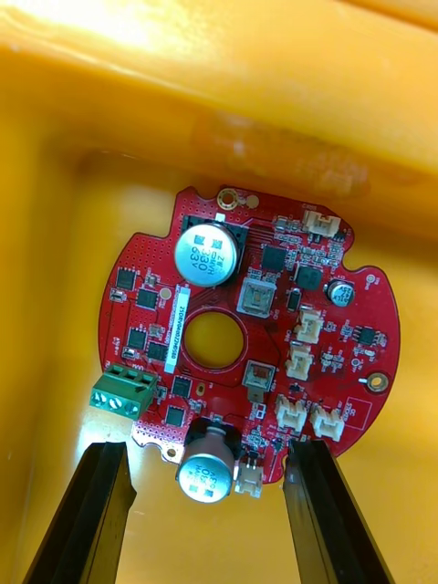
Depth of the round red circuit board near [265, 338] from the viewer (inches)? Digits only. 4.3
dist the surface at [282, 368] to the round red circuit board near [265, 338] (inches)? Digits only. 0.4
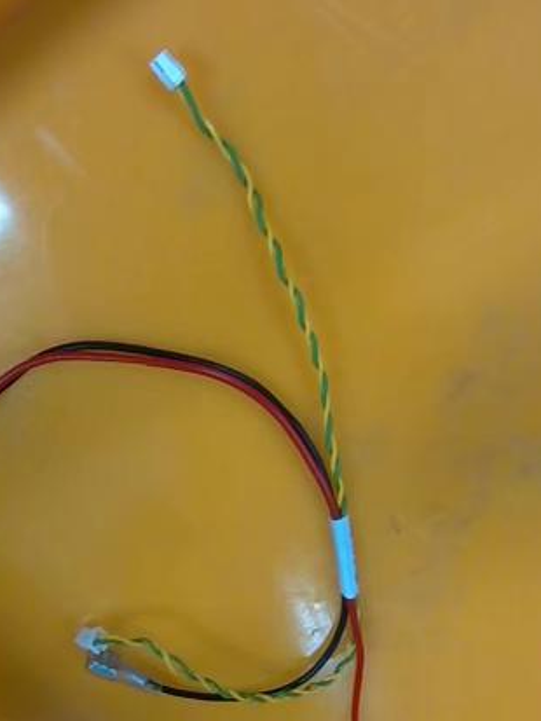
Depth of the white sleeve near [342, 557] from the viewer (inches)? Digits only. 6.6
dist the surface at [163, 610] to the white sleeve near [342, 557] (inches)? Digits only. 1.9
